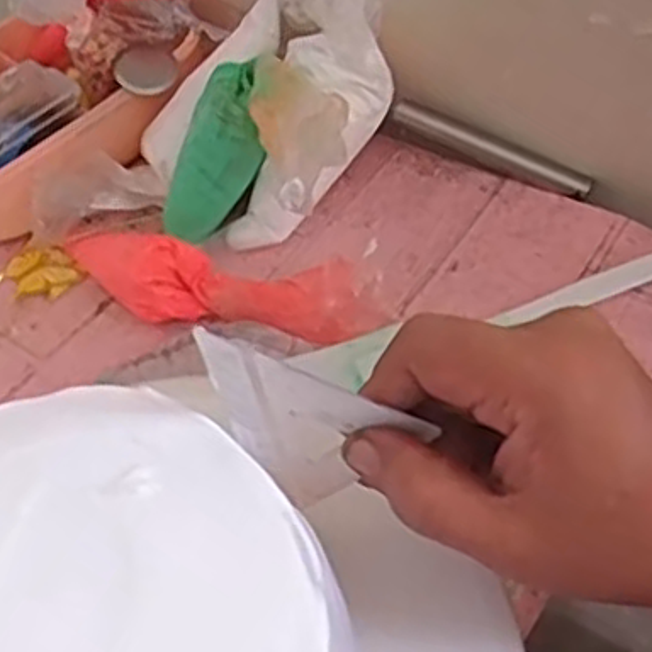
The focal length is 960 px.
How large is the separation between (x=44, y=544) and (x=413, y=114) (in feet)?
1.293

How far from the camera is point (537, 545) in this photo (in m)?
0.256

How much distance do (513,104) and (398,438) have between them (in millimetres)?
328

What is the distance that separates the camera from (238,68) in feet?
1.764

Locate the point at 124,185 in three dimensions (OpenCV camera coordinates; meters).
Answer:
(-0.125, -0.087, 0.594)

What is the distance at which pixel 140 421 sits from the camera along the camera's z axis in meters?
0.278

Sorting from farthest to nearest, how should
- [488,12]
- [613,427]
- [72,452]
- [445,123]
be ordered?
1. [445,123]
2. [488,12]
3. [72,452]
4. [613,427]

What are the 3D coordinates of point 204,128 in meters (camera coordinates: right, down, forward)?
(-0.068, -0.112, 0.538)

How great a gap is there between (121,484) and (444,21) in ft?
1.199

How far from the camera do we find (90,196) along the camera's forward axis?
58.4 cm

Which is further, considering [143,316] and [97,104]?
[97,104]

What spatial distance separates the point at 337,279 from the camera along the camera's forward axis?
1.705 ft

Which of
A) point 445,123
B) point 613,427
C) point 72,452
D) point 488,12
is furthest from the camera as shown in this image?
point 445,123

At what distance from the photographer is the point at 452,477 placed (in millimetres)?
266

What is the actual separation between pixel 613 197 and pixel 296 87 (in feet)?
0.663

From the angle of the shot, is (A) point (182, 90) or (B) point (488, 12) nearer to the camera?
(B) point (488, 12)

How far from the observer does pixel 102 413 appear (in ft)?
0.925

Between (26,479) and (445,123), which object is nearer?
(26,479)

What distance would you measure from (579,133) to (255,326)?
0.213 metres

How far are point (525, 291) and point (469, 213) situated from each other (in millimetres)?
69

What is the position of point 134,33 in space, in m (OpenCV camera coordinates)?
(-0.127, -0.194, 0.631)

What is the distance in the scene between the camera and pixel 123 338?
0.544 meters

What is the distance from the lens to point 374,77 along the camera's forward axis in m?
0.543
